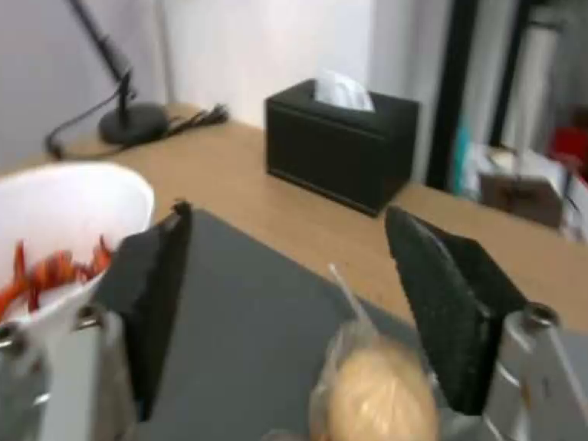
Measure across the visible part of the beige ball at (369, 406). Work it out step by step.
Real size ≈ 7.1 cm
Edges: (329, 406), (435, 406)
Size in the image = 435 − 329 = 106 px
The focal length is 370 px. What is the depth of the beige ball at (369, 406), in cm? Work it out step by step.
Distance from the camera = focal length × real size / size in the image = 370 × 7.1 / 106 = 24.8 cm
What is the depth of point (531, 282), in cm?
39.9
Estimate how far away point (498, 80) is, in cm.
104.7
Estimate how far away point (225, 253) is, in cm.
46.6
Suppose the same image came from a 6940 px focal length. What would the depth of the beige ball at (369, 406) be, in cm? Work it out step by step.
Distance from the camera = focal length × real size / size in the image = 6940 × 7.1 / 106 = 464.8 cm
